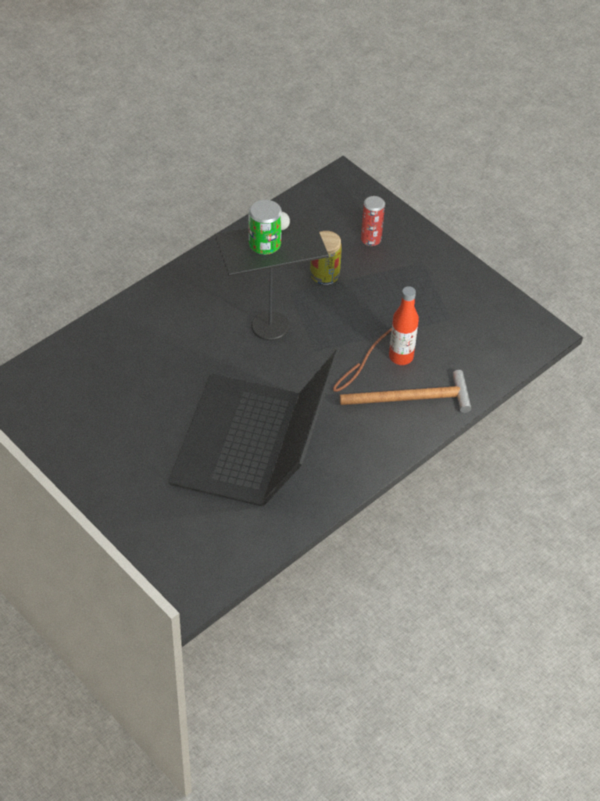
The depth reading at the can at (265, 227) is 3.40 m.
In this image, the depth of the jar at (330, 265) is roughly 3.75 m.
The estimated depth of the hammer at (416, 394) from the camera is 3.57 m.
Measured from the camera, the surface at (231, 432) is 3.50 m away.
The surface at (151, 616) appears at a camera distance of 3.14 m.
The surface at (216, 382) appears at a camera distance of 3.59 m.
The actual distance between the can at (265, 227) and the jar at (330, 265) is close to 0.39 m.
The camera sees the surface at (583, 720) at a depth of 3.89 m.
